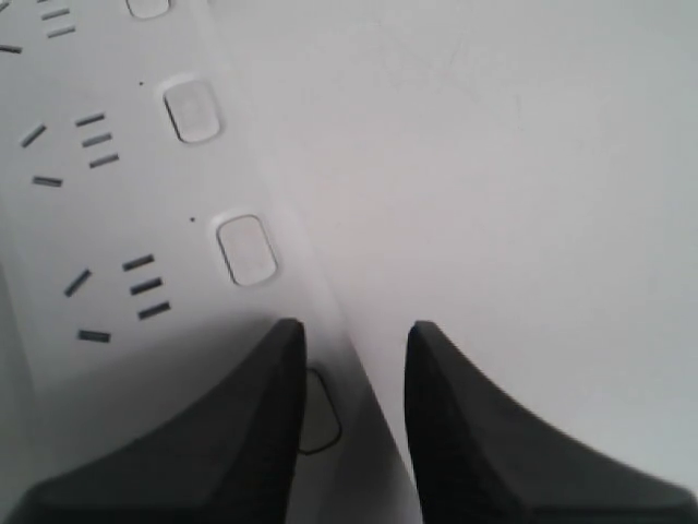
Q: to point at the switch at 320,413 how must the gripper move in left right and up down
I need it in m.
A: 0.008 metres left / 0.005 metres down
